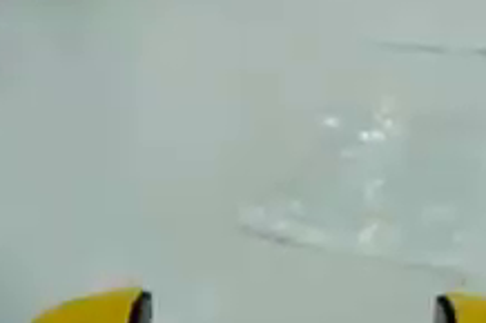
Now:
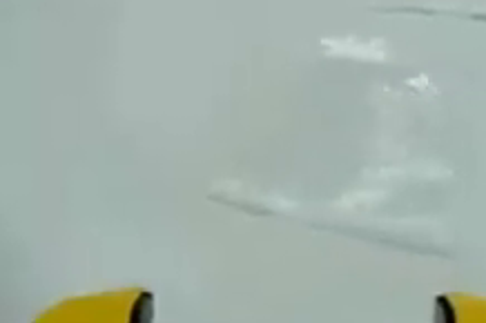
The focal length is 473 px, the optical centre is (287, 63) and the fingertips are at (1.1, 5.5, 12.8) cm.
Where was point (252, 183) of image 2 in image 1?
[266, 212]
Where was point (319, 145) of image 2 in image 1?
[331, 175]
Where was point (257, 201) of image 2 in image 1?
[270, 229]
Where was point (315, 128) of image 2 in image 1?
[326, 159]
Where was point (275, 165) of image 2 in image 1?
[287, 195]
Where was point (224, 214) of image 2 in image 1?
[238, 242]
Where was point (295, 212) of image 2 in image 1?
[307, 238]
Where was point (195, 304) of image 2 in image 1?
out of view
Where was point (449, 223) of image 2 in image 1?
[458, 245]
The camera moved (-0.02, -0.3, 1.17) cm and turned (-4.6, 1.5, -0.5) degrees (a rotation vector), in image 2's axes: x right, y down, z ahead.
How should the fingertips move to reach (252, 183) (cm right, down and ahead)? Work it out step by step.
Same point in image 1: (266, 212)
Lens distortion: too large to triangulate
Depth by eye ≈ 32.8 cm
Right of the camera ≈ -2.4 cm
Down from the camera ≈ 8.5 cm
From the fingertips = (right, down, depth) − fingertips = (-2.4, 8.5, 32.8) − (1.1, 5.5, 12.8) = (-3.5, 3.0, 20.0) cm
Between the fingers? no
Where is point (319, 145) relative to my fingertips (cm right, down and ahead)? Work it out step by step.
Same point in image 1: (331, 175)
Lens distortion: small
With the camera's turn undone = (331, 175) rotated by (4.6, -1.5, 0.5) degrees = (317, 136)
Shift in y = 136 − 145 = -9 px, too small to triangulate
Depth by eye ≈ 36.2 cm
Right of the camera = (x − centre x) × depth / focal length = (319 − 287) × 36.2 / 473 = 2.4 cm
Down from the camera = (y − centre y) × depth / focal length = (145 − 63) × 36.2 / 473 = 6.3 cm
From the fingertips = (right, down, depth) − fingertips = (2.4, 6.3, 36.2) − (1.1, 5.5, 12.8) = (1.3, 0.8, 23.4) cm
Between the fingers? no
